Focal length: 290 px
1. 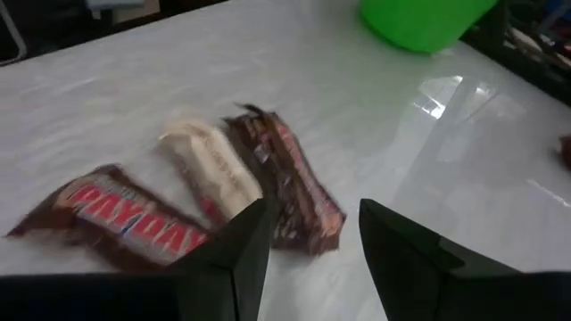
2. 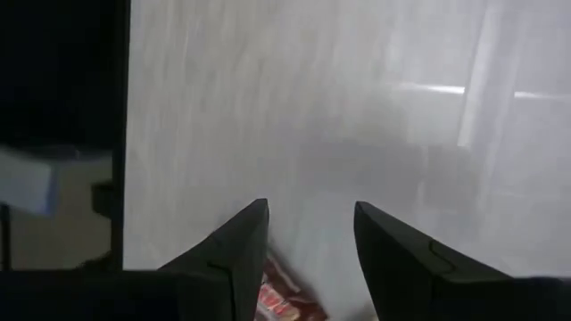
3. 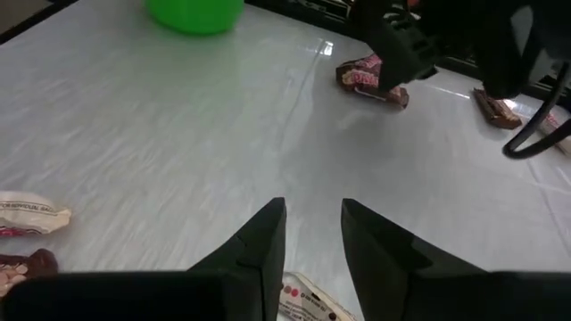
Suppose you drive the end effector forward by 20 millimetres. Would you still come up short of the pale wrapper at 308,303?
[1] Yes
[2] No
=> [1]
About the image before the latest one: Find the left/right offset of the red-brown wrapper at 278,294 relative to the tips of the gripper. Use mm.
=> Left: 16 millimetres
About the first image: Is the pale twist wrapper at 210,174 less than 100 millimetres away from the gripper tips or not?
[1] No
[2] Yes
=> [2]
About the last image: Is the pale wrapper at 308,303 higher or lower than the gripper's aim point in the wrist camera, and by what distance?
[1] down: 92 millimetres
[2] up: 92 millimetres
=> [1]
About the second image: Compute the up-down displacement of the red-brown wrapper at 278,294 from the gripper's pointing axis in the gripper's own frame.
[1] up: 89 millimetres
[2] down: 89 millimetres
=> [2]
